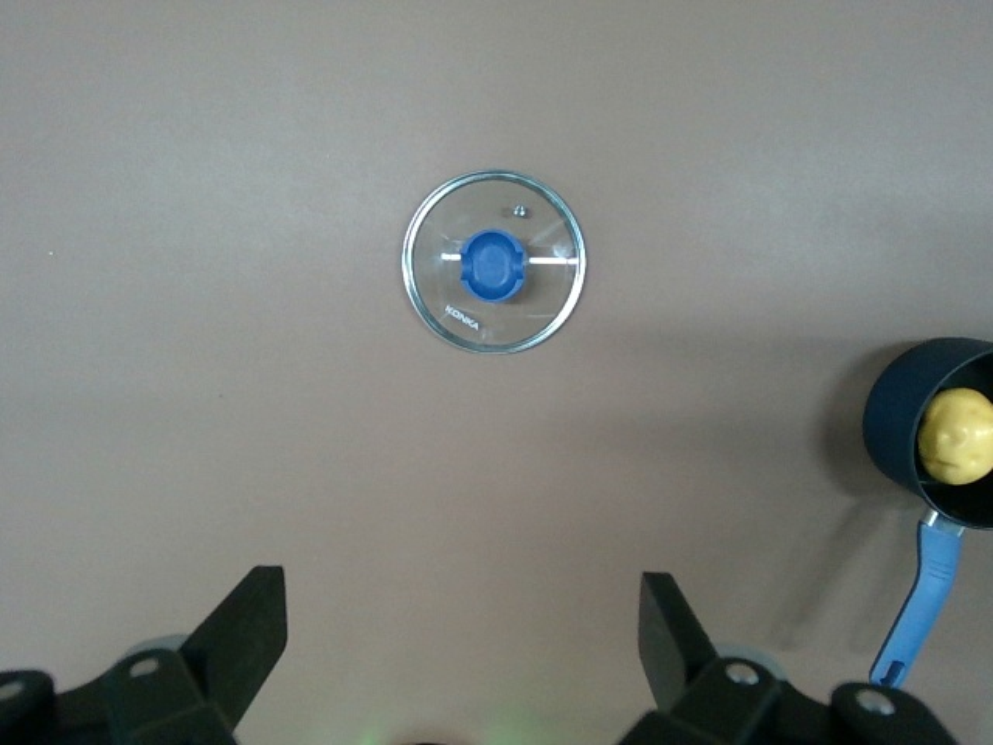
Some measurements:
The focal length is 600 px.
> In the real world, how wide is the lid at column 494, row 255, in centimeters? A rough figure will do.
17 cm
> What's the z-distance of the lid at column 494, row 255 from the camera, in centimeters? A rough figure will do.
51 cm
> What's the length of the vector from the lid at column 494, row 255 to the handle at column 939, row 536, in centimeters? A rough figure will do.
48 cm
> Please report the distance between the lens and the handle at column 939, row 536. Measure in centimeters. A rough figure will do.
54 cm
